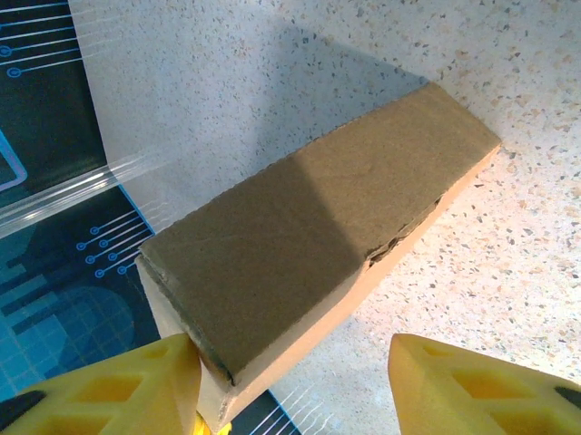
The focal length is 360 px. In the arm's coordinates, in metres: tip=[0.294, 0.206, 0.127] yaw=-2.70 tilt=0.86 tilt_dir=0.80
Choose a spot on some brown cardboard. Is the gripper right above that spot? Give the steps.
Brown cardboard: pixel (263, 269)
Spot straight below the gripper: (297, 352)
Error right in the image ≈ -0.014 m
Error up in the image ≈ 0.019 m
Image right, in the arm's axes = (cos(yaw), sin(yaw)) = (cos(-2.70), sin(-2.70)) = (-0.904, -0.427)
Image up, in the arm's axes = (-sin(yaw), cos(yaw)) = (0.427, -0.904)
Move = error right × image right + error up × image up = -0.014 × (-0.904, -0.427) + 0.019 × (0.427, -0.904) = (0.021, -0.011) m
Goal = tip + move = (0.294, 0.206) + (0.021, -0.011) = (0.315, 0.195) m
Length of the move = √(0.021² + (-0.011)²) = 0.024 m
Lined up (within 0.02 m)? 0.024 ≥ 0.02, so no
